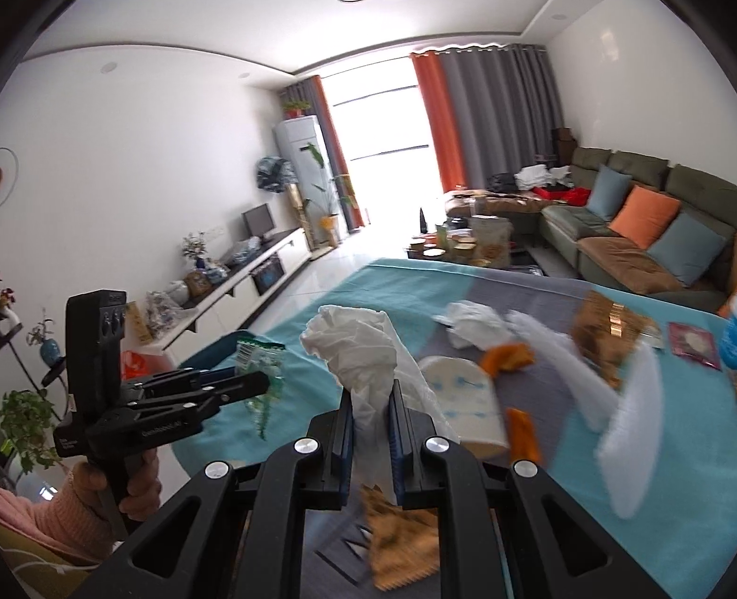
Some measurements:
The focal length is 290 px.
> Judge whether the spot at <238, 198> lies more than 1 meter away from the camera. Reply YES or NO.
YES
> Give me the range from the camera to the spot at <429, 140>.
2.98 meters or so.
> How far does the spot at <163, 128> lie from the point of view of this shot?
1.54 meters or so.
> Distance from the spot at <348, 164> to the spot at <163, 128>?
Somewhere around 2.18 meters.
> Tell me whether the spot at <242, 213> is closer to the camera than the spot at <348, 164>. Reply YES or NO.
YES
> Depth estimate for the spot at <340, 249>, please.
That's 3.13 meters.
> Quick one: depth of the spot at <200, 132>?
It's 1.89 meters away.
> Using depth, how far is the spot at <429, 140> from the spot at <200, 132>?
Somewhere around 2.44 meters.
